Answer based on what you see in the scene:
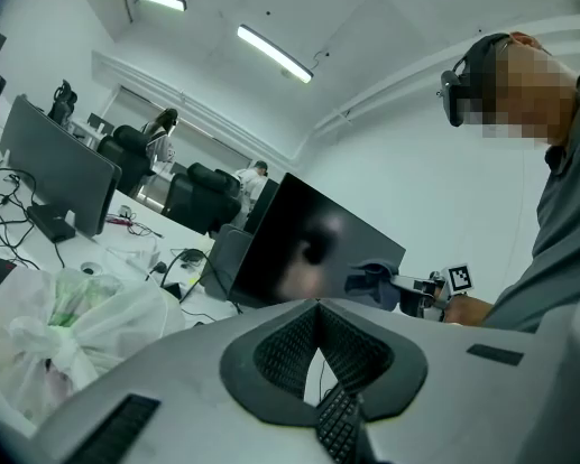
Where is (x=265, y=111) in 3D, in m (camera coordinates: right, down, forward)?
(-0.497, -2.137, 2.611)

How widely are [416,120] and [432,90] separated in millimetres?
515

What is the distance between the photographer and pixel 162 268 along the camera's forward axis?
1.505 ft

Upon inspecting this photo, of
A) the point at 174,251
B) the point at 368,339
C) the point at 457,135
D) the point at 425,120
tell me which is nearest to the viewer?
the point at 368,339

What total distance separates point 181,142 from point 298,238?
3.523m

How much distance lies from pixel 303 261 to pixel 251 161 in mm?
3193

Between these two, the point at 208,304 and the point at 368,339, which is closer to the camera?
the point at 368,339

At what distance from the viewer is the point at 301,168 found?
317.5cm

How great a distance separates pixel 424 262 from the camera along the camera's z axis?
2.798 feet

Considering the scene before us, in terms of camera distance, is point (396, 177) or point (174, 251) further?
point (396, 177)

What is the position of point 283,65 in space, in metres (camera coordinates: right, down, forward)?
(-0.156, -2.083, 1.574)

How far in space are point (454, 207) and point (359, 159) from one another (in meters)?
1.362

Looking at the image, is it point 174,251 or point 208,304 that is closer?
point 208,304

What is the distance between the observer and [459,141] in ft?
2.606

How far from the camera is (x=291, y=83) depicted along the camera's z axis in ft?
7.223

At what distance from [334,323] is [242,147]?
3340 mm

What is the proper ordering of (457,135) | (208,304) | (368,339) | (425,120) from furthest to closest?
(425,120) > (457,135) > (208,304) > (368,339)

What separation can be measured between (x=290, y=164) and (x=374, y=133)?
1660mm

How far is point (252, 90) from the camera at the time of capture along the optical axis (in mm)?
2403

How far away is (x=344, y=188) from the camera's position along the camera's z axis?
190.2 centimetres

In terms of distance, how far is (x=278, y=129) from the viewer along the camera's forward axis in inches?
109.63

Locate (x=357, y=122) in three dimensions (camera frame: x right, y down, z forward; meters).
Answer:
(1.066, -1.790, 2.289)

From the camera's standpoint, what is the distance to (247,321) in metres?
0.084
